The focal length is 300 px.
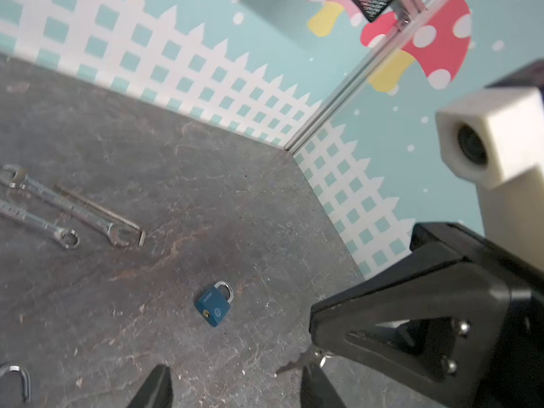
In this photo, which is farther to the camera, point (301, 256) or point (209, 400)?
point (301, 256)

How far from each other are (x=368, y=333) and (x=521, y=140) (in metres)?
0.10

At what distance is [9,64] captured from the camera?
379mm

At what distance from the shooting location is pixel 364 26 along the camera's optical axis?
75.3 centimetres

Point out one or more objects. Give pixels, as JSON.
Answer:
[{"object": "small key", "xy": [295, 364]}]

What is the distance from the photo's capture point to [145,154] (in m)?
0.47

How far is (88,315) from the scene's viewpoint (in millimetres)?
275

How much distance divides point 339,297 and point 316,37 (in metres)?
0.68

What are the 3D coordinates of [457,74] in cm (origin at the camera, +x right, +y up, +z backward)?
(39.9, 26.4, -72.8)

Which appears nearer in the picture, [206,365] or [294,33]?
[206,365]

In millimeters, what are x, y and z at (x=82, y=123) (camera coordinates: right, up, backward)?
(-278, 110, -412)

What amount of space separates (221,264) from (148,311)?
0.466 feet

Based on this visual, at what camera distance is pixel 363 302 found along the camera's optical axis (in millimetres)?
153

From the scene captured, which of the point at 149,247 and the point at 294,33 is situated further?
the point at 294,33

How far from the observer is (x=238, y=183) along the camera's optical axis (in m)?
0.62

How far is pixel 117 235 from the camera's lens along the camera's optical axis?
1.127ft

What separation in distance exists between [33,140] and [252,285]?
349 mm

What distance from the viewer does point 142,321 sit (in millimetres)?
311
